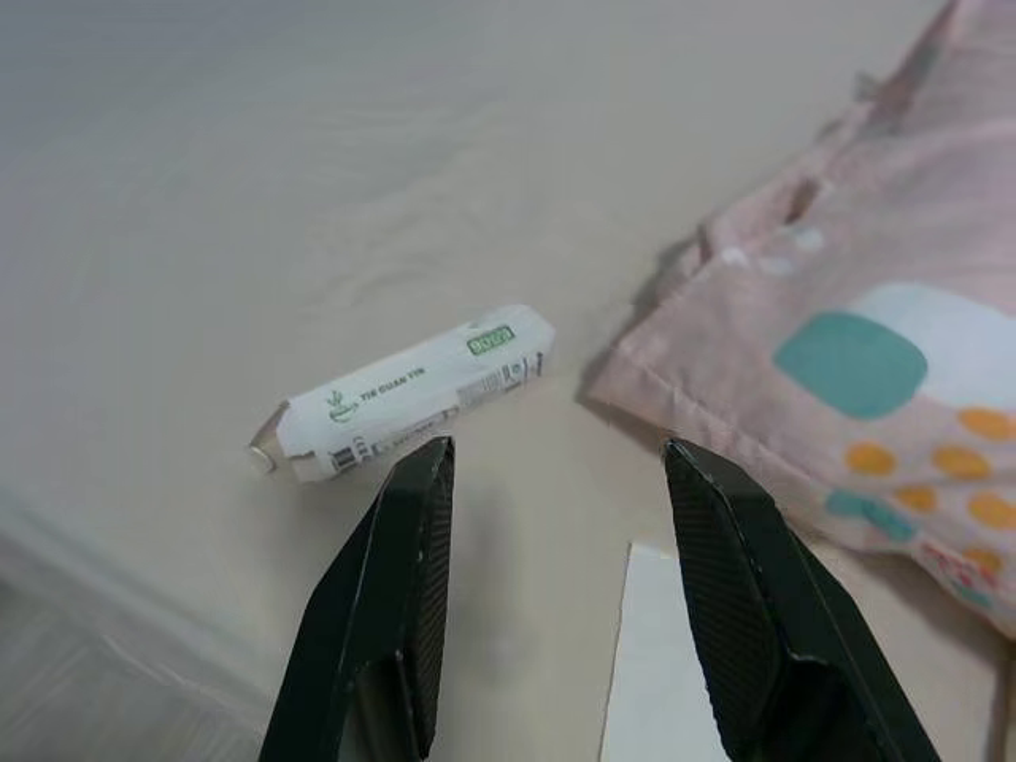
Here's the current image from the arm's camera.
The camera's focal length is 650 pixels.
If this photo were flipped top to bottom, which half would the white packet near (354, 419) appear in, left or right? left
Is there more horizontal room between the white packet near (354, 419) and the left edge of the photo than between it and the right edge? no
